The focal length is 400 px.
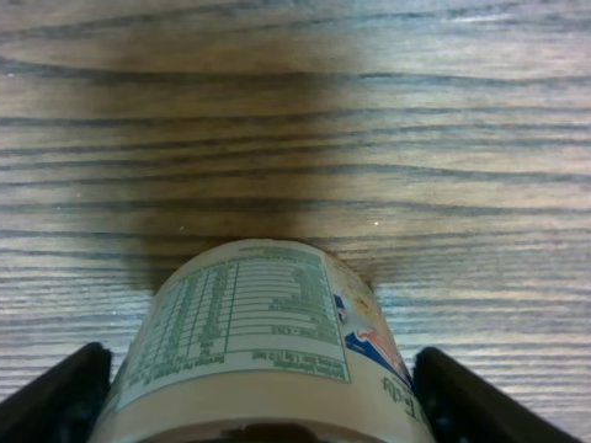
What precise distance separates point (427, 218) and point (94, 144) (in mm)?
87

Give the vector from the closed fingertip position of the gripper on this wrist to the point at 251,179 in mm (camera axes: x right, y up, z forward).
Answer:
(-6, 45, 6)

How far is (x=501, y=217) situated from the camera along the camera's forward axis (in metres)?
0.11

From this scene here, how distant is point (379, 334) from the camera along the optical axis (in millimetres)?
90

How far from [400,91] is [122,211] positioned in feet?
0.25

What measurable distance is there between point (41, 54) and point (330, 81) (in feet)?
0.22

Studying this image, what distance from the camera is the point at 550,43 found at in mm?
93

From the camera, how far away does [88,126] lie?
93 mm

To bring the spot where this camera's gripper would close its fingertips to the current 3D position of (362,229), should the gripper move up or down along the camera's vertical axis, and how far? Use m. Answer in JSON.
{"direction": "up", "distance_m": 0.032}

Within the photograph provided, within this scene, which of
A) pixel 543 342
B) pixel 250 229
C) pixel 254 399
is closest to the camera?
pixel 254 399

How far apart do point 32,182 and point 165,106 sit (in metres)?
0.04

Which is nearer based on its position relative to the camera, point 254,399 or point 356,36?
point 254,399

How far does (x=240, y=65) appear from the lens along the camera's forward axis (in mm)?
90

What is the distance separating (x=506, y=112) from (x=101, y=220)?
105 mm

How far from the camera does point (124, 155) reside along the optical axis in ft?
0.32

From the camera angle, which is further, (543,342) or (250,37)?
(543,342)

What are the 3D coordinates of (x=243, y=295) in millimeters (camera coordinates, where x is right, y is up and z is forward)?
(-11, -16, 85)

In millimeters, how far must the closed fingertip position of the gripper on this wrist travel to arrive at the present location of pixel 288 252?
27

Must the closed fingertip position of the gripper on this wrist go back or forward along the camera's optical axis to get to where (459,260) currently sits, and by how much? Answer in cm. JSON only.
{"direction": "forward", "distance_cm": 1.9}

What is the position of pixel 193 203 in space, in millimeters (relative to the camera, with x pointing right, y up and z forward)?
(-26, 5, 102)

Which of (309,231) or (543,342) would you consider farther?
(543,342)

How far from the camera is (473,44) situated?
92 millimetres

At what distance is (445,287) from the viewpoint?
0.12m

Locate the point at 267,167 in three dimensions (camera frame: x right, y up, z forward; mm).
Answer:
(-7, 13, 100)

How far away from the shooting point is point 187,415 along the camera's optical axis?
0.06 m

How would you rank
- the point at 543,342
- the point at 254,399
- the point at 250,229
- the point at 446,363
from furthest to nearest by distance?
the point at 543,342, the point at 250,229, the point at 446,363, the point at 254,399

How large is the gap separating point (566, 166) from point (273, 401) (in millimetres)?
94
